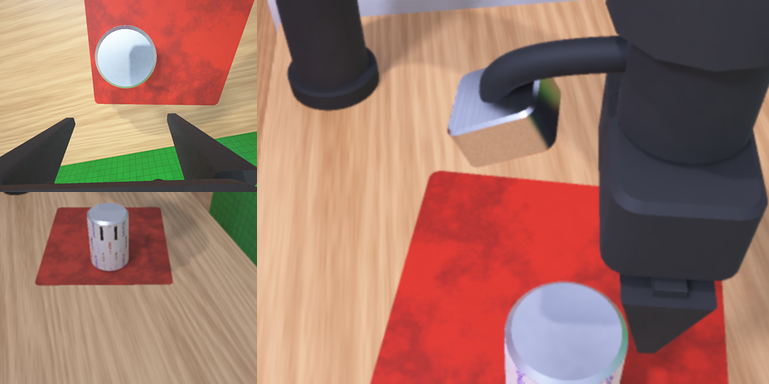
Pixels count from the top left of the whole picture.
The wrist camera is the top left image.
Q1. Find the depth of the can at <125, 56>.
A1. About 153 millimeters.

Q2. Tell me how much more distant the surface at <251, 157> is than the surface at <6, 21>.
A2. About 279 millimeters.

Q3. The surface at <203, 27> — depth?
A3. About 238 millimeters.

Q4. Compute the depth of the surface at <161, 81> in camera coordinates.
A4. About 283 millimeters.

Q5. Tell which is farther away: the surface at <148, 120> or the surface at <150, 79>.
A5. The surface at <148, 120>.

Q6. Under 100 millimeters from the camera, the surface at <35, 11>? Yes or no?
A6. No.

Q7. How far off is the surface at <150, 79> from the surface at <35, 11>?
A7. About 240 millimeters.

Q8. Measure the can at <125, 56> to the surface at <148, 120>, straight line.
A8. About 212 millimeters.

